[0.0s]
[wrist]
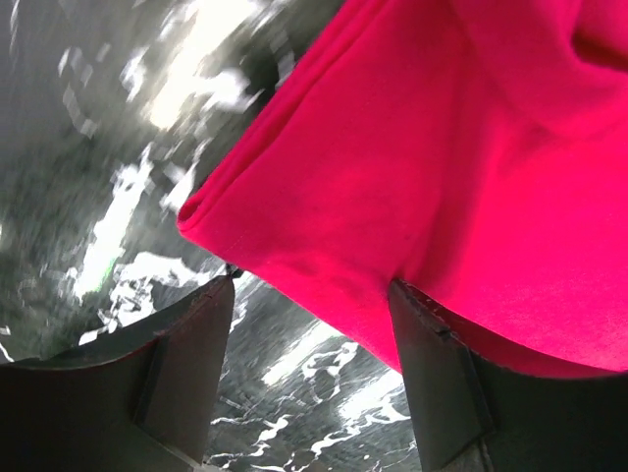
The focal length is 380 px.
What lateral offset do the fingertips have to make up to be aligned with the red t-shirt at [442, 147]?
Right by 40 millimeters
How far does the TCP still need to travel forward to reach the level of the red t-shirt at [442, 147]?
13 millimeters
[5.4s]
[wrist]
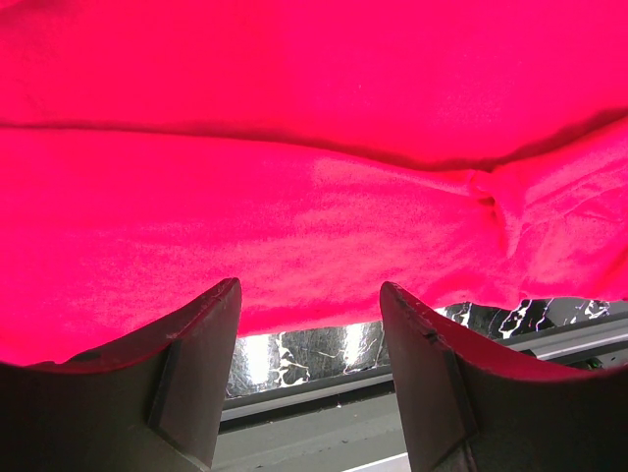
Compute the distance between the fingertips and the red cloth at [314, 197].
73 millimeters
